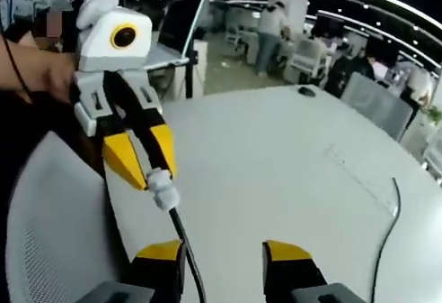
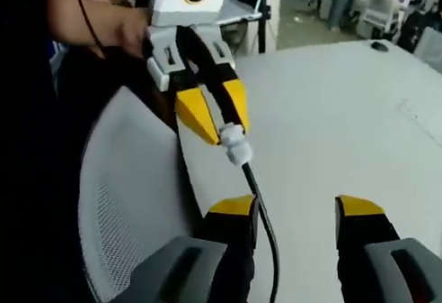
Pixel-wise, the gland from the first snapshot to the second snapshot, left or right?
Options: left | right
right

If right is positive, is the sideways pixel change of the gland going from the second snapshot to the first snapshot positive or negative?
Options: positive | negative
negative

